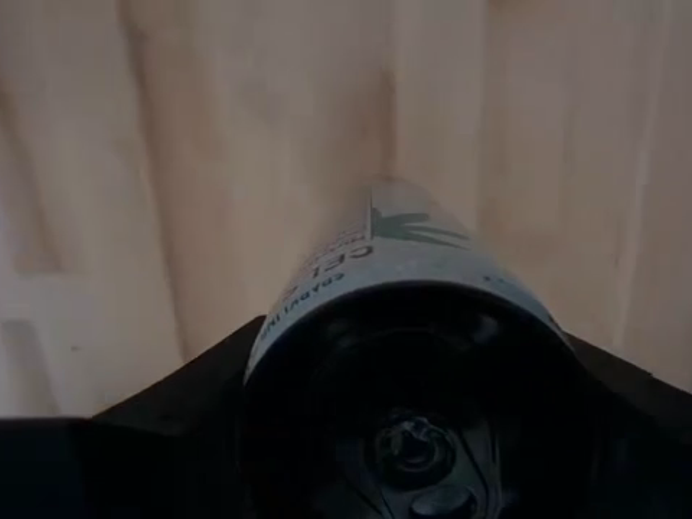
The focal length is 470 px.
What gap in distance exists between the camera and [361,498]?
3.17 inches

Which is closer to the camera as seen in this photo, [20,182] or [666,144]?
[666,144]

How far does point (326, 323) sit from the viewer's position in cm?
7.6

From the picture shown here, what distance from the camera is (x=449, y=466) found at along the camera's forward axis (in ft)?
0.26

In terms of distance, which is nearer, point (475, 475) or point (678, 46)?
point (475, 475)

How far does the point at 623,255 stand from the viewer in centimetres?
27.0

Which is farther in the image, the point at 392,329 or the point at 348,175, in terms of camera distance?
the point at 348,175

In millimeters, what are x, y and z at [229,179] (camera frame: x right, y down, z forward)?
(-65, -45, 267)

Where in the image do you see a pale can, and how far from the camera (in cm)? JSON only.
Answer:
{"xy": [395, 267], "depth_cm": 8.1}

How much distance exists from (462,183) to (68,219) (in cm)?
23.0

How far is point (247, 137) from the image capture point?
26.0 cm

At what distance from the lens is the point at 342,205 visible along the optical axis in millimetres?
268

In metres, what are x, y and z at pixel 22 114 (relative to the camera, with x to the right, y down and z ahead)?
(-0.178, -0.080, 0.261)

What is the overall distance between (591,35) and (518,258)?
12.4 cm

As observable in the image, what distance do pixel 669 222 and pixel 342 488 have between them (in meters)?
0.27

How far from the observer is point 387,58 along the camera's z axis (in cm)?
24.4

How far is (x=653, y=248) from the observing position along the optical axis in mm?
268
